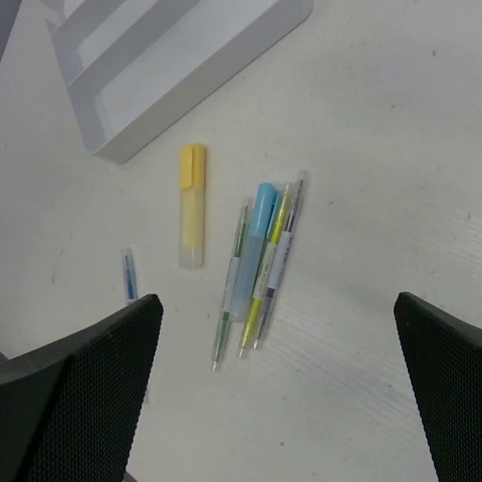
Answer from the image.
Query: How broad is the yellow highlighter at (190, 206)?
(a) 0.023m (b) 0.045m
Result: a
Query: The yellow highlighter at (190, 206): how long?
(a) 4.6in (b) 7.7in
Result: a
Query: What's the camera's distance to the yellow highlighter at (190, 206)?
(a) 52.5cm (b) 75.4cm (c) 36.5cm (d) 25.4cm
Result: c
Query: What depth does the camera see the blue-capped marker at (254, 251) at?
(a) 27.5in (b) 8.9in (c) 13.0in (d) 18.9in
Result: c
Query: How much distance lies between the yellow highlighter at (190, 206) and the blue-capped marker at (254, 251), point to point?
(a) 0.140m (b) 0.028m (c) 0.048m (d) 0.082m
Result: d
